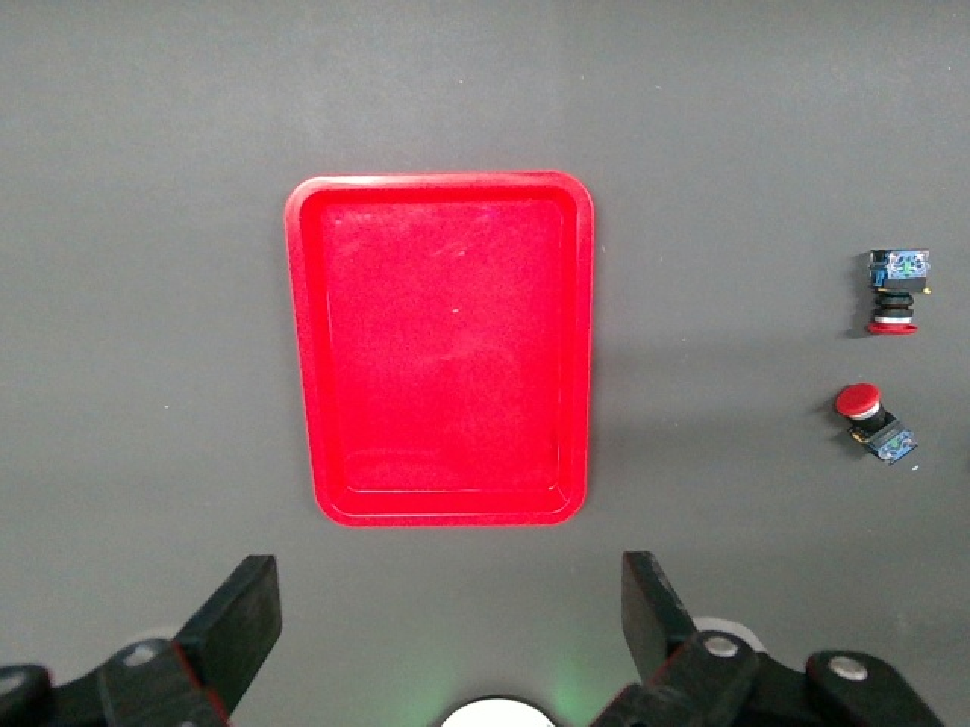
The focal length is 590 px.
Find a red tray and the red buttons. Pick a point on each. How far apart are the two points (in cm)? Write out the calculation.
Red tray: pixel (440, 349), depth: about 56.2 cm
Red buttons: pixel (872, 417), depth: about 55.1 cm
Offset across the image: about 41.4 cm
Depth offset = 56.2 - 55.1 = 1.1 cm
Distance = sqrt(offset across the image^2 + depth offset^2) = sqrt(41.4^2 + 1.1^2) = 41.4 cm
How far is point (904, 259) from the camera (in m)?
0.51
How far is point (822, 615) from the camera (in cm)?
63.9
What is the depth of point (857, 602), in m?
0.63
